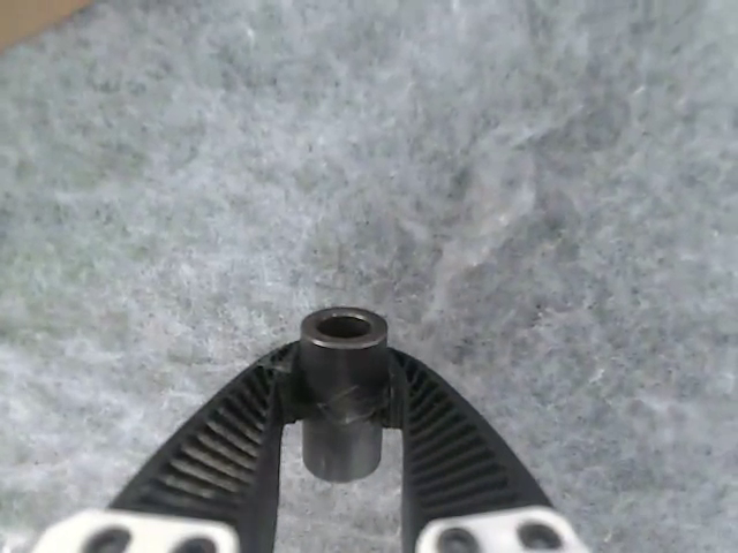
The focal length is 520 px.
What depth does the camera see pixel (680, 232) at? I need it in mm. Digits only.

131

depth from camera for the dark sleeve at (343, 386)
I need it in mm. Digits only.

109

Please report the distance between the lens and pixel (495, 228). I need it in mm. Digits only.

132

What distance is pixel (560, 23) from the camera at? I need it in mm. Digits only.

124

